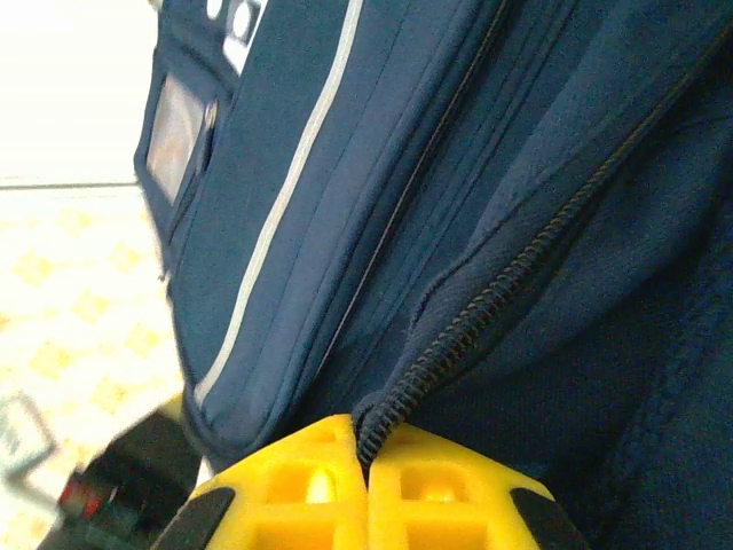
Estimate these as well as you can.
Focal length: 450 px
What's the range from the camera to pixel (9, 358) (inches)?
24.5 in
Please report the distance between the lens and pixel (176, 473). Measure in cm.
27.3 cm
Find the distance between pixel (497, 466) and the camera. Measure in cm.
7.0 cm
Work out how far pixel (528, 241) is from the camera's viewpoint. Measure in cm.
7.8 cm
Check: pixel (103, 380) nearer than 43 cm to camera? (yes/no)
No
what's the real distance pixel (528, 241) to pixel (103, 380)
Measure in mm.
765 mm
